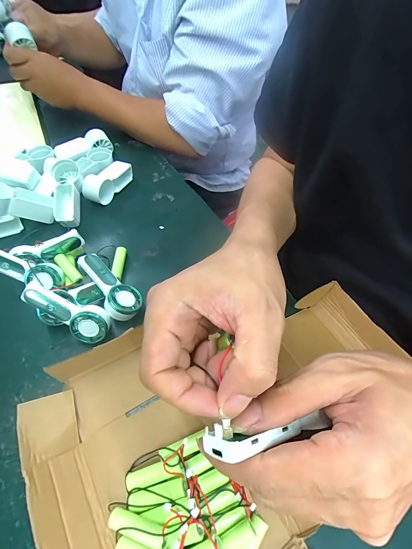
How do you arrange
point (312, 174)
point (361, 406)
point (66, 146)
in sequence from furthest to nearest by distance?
1. point (66, 146)
2. point (312, 174)
3. point (361, 406)

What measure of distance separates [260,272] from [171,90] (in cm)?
46.3

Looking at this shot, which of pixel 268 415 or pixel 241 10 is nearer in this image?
pixel 268 415

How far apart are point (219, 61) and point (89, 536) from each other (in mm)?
585

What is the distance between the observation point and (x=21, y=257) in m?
0.343

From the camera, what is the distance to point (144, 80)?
55.6 cm

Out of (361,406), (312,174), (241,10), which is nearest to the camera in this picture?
(361,406)

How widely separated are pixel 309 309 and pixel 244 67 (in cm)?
37.9

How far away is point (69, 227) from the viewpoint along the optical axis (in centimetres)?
40.9

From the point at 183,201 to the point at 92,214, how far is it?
0.460 ft

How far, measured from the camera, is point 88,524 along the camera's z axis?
231mm

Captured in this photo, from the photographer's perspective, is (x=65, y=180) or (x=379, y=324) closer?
(x=379, y=324)

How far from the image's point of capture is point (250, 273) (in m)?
0.175

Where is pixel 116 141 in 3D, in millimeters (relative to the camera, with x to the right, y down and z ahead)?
(-173, -257, 554)

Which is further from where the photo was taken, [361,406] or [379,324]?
[379,324]

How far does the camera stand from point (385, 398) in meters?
0.142

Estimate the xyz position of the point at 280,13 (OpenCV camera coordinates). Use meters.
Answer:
(0.113, -0.396, 0.435)

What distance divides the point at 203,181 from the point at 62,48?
422 mm

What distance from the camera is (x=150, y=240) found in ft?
1.357

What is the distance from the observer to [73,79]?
53.5 centimetres

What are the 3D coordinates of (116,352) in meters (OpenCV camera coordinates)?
(-0.093, 0.082, 0.301)

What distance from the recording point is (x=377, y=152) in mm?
219

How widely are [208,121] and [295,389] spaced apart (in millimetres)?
477
